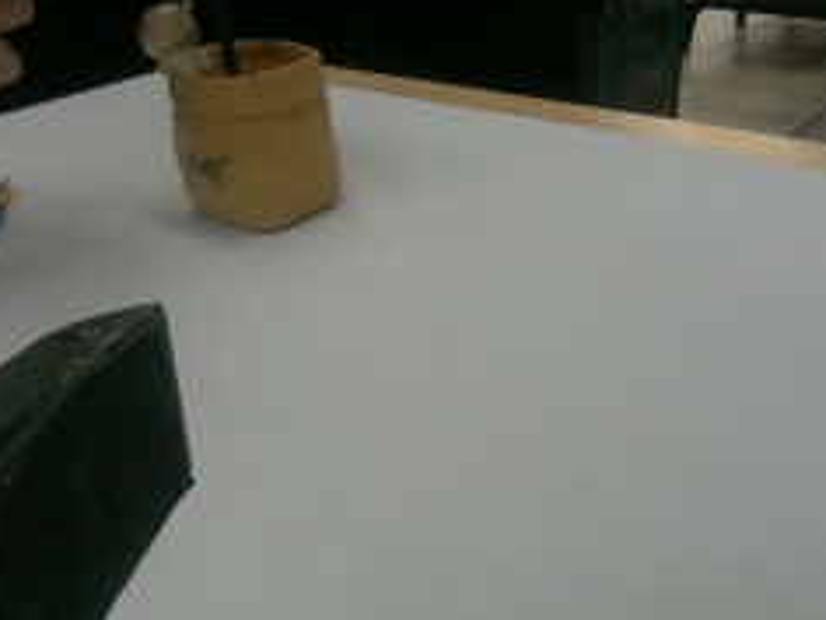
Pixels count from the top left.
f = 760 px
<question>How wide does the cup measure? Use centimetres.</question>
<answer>7.8</answer>
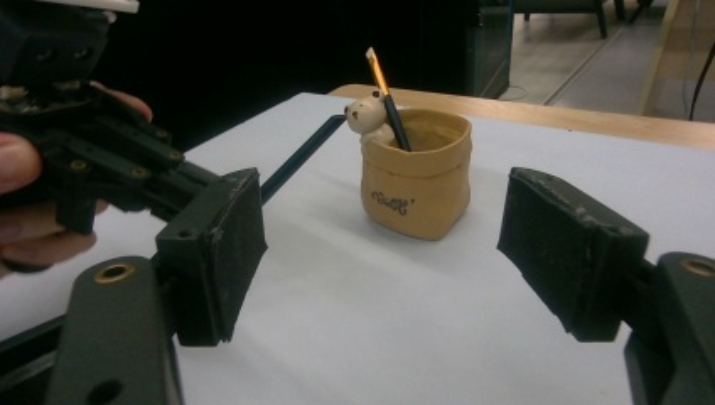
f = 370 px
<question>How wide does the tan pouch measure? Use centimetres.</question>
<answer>7.5</answer>
